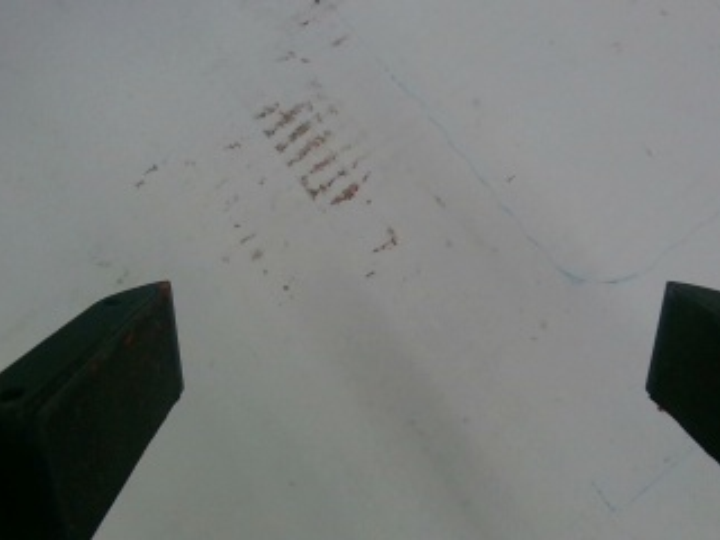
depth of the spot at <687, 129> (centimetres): 25.5
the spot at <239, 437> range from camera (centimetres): 22.3
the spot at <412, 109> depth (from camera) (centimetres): 26.5
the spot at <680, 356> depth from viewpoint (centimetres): 8.8
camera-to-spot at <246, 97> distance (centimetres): 27.0
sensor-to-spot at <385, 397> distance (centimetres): 22.5
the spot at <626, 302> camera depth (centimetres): 23.2
